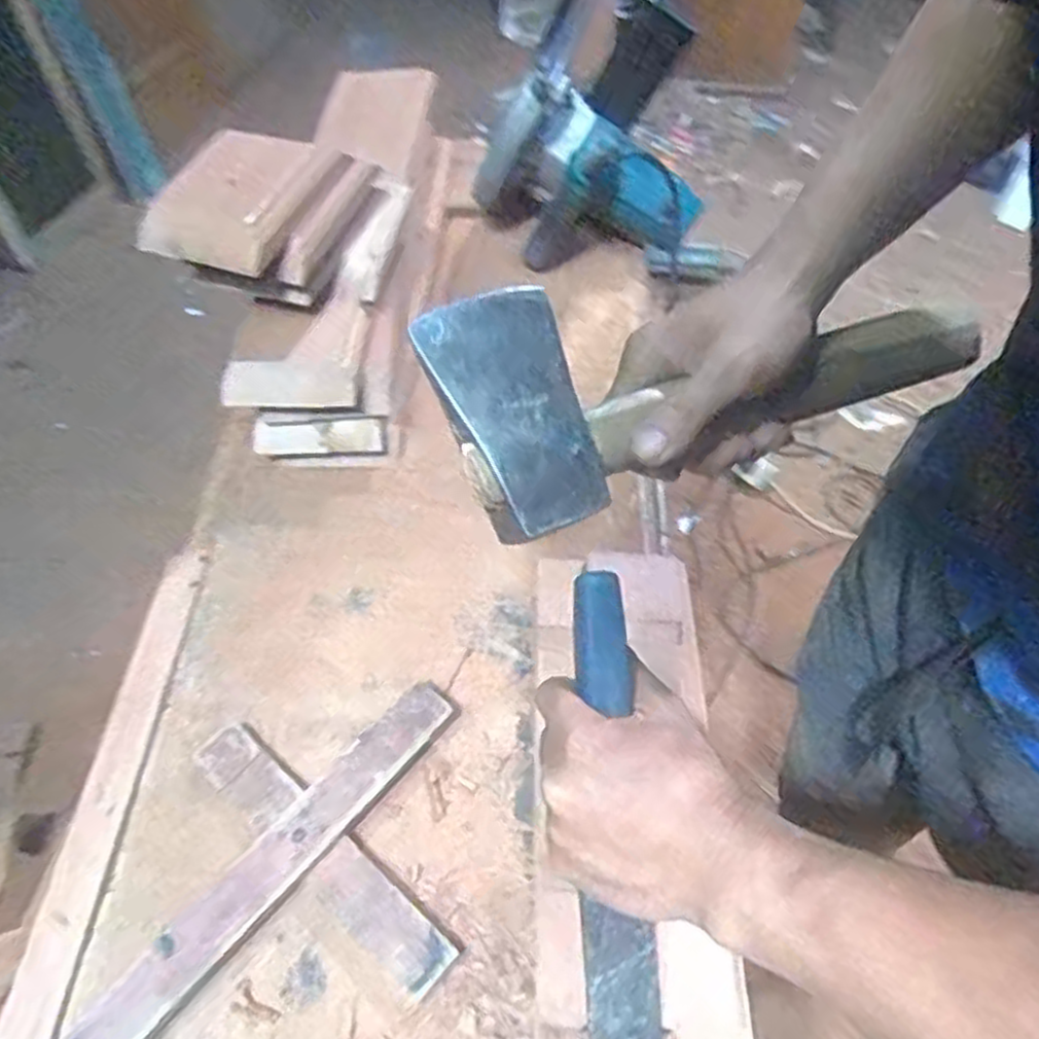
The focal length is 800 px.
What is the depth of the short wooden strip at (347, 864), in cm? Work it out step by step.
Edge pixels: (211, 737), (439, 980)
True size ≈ 21.0 cm
Apparent size = √((439 − 211)² + (980 − 737)²) = 333 px
Depth = focal length × true size / apparent size = 800 × 21.0 / 333 = 50.5 cm
